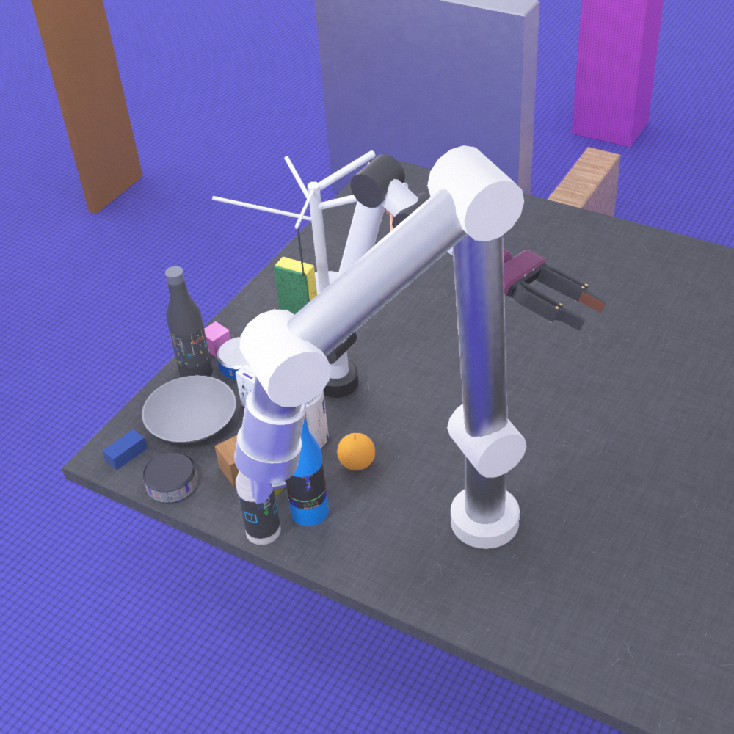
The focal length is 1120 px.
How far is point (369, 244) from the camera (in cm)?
170.2
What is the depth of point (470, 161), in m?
1.297
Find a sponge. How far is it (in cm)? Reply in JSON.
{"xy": [294, 284], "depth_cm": 199.6}
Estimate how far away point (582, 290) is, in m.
1.580
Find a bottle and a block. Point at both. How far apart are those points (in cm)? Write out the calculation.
Bottle: at (186, 328), depth ≈ 192.6 cm
Block: at (125, 449), depth ≈ 186.5 cm
Gap across the image ≈ 22.3 cm
Depth gap = 192.6 - 186.5 = 6.1 cm
Total distance = sqrt(gap across the image^2 + depth gap^2) = sqrt(22.3^2 + 6.1^2) = 23.1 cm
